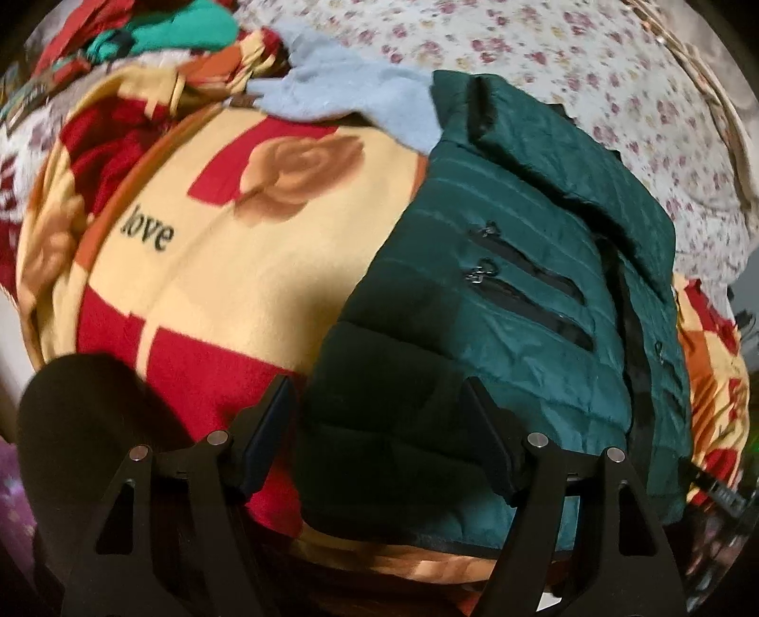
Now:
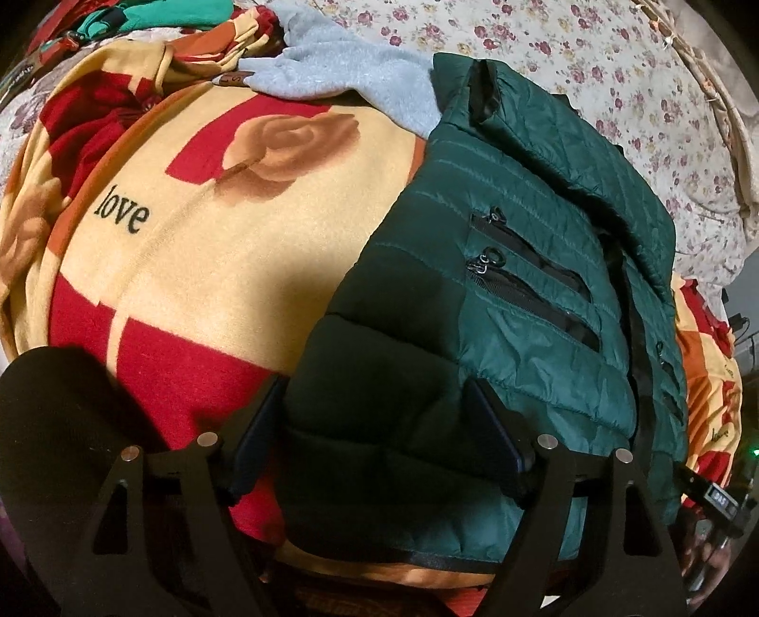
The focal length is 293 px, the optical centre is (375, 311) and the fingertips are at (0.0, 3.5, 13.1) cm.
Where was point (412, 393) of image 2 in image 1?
[414, 389]
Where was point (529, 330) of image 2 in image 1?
[522, 332]
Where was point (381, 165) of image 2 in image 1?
[385, 186]
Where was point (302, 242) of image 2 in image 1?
[315, 259]
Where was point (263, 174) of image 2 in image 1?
[278, 197]
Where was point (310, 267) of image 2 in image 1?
[323, 280]
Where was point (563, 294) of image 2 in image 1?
[556, 299]
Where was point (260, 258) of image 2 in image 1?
[278, 274]
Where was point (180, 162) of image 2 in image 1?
[200, 184]
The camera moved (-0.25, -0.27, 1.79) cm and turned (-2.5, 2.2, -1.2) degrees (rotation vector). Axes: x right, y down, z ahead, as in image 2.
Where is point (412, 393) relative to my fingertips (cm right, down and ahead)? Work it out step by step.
Match in image 1: (414, 389)
Lens distortion: small
With the camera's turn undone = (414, 389) rotated by (2.5, -2.2, 1.2) degrees = (401, 376)
Shift in y = 376 − 393 = -17 px
Pixels from centre = 376 − 311 = 65 px
Depth = (focal length × move down − pixels from centre × move ahead) / shift = (293 × (-0.27) − 65 × 1.79) / (-17) = (-79.11 − 116.35) / (-17) = -195.46 / (-17) = 11.5 cm
Right of the camera ≈ 1.5 cm
Down from the camera ≈ 3.4 cm
Offset = (right, down, depth) − fingertips = (1.5, 3.4, 11.5) − (0.0, 3.5, 13.1) = (1.5, -0.1, -1.6) cm
Between the fingers? yes
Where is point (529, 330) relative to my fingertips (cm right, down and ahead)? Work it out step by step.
Match in image 1: (522, 332)
Lens distortion: too large to triangulate
Depth ≈ 13.6 cm
Right of the camera ≈ 7.9 cm
Down from the camera ≈ 1.0 cm
Offset = (right, down, depth) − fingertips = (7.9, 1.0, 13.6) − (0.0, 3.5, 13.1) = (7.9, -2.5, 0.5) cm
Between the fingers? no
